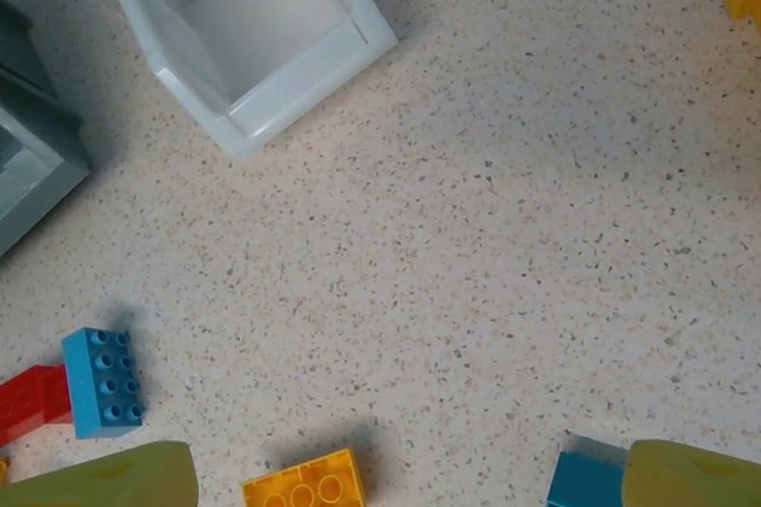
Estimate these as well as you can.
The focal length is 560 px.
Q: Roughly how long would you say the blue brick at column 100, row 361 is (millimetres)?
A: 64 millimetres
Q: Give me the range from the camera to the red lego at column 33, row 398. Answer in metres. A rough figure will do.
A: 0.34 metres
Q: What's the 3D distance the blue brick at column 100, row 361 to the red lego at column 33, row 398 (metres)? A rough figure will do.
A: 0.06 metres
